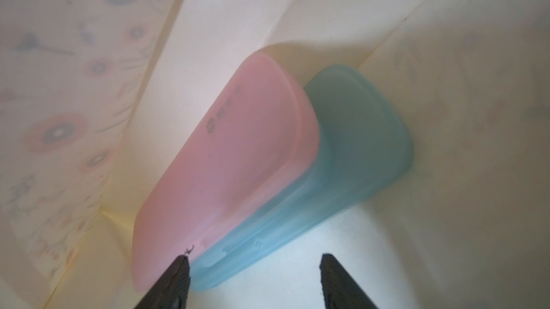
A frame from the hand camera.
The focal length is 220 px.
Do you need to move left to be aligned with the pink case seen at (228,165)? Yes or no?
yes
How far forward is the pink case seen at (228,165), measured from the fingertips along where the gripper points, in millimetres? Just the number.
41
